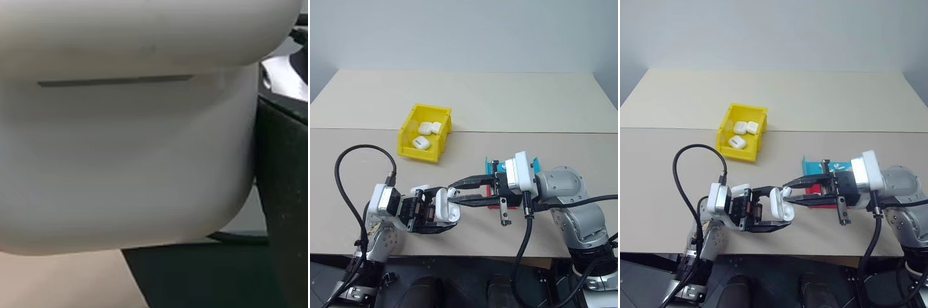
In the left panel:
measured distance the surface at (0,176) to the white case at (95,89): 0.019 meters
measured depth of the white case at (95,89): 0.087 meters
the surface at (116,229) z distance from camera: 0.093 meters
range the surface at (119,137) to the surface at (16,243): 0.022 meters
